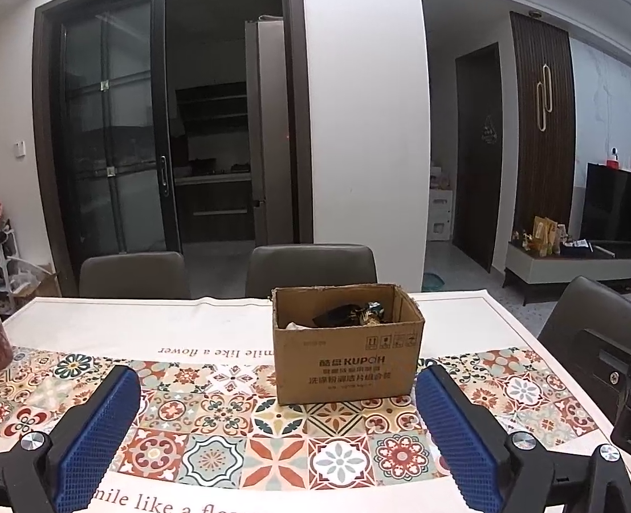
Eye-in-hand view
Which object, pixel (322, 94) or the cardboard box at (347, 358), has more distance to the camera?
Pixel (322, 94) is further away.
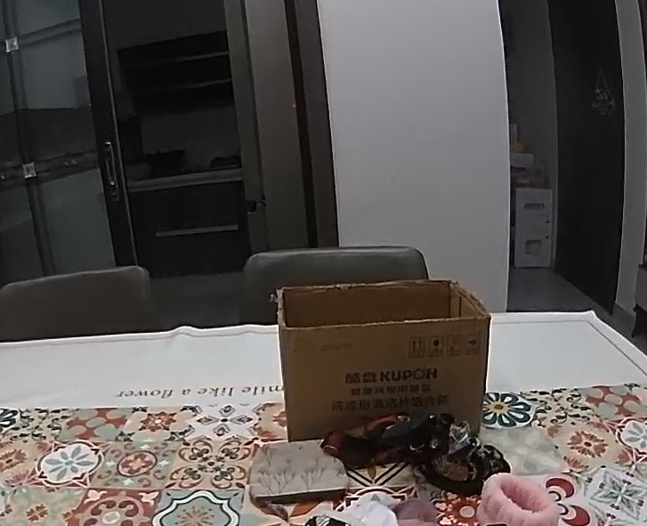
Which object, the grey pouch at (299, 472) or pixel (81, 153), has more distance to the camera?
Pixel (81, 153) is further away.
